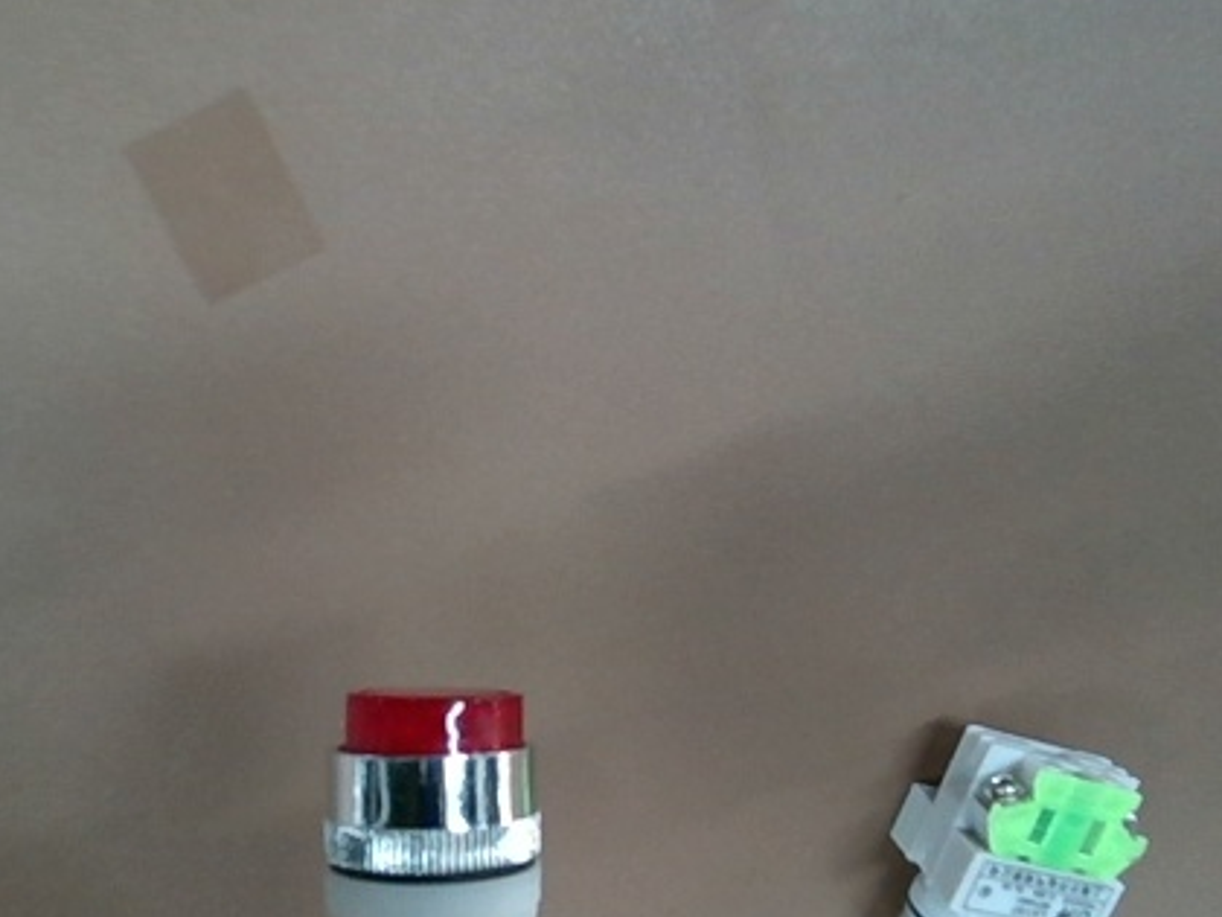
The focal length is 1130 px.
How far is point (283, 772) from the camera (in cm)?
23.4
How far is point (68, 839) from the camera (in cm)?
23.3
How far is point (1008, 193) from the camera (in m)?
0.212
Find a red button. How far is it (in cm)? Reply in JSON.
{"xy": [388, 720], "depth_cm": 15.0}
